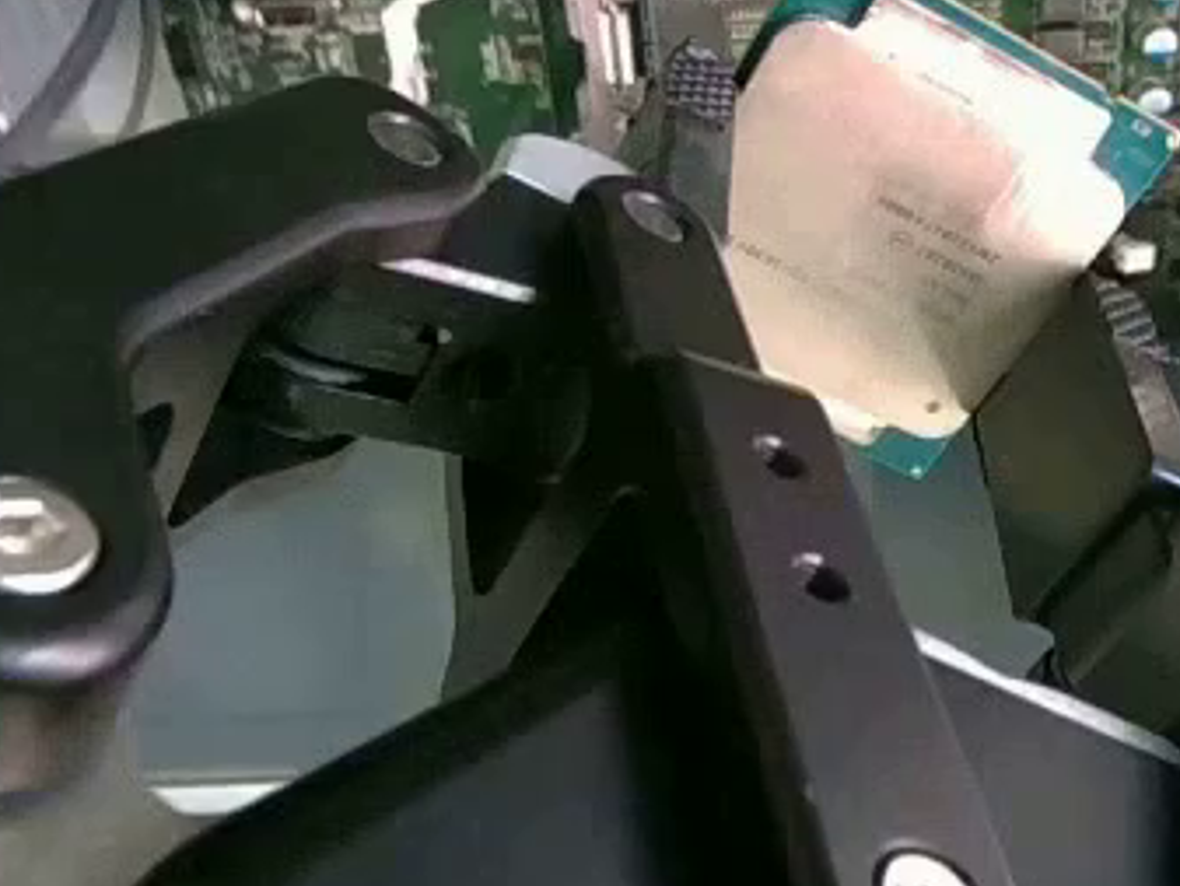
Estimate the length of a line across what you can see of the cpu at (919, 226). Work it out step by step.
Real size ≈ 4.1 cm
Edges: (734, 115), (1052, 306)
Size in the image = √((1052 - 734)² + (306 - 115)²) = 371 px
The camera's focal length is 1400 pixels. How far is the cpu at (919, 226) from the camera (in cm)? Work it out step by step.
Depth = focal length · real size / size in the image = 1400 · 4.1 / 371 = 15.5 cm
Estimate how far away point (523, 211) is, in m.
0.114
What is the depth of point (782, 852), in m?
0.062
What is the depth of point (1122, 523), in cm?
12.9
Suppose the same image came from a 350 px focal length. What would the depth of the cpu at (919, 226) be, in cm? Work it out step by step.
Depth = focal length · real size / size in the image = 350 · 4.1 / 371 = 3.9 cm
